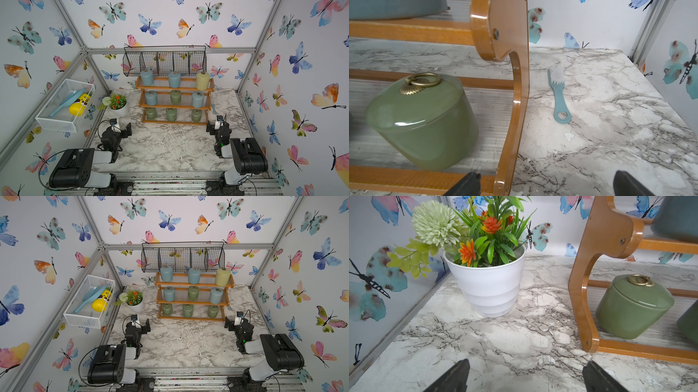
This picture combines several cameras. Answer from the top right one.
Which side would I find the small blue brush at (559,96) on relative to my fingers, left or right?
right
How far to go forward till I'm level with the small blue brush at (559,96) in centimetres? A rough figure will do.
20 cm
